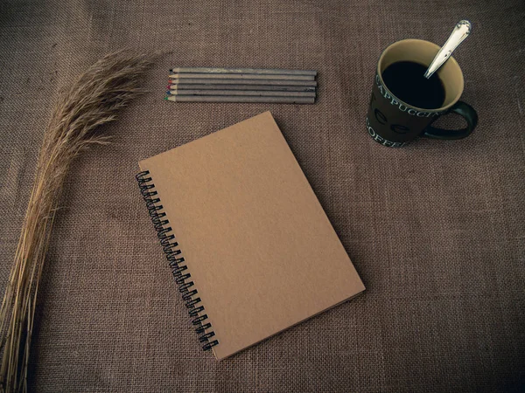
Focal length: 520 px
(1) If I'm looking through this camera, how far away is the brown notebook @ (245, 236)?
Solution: 54.8 cm.
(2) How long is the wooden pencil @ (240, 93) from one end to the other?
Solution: Around 17.1 cm, longest side.
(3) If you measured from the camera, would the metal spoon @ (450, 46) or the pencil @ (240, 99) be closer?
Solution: The nearer one is the metal spoon.
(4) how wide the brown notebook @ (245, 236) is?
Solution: That'd be about 17.0 cm.
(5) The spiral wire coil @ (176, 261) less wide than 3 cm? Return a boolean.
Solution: True
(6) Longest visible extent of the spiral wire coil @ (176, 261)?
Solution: It's about 19.8 cm long.
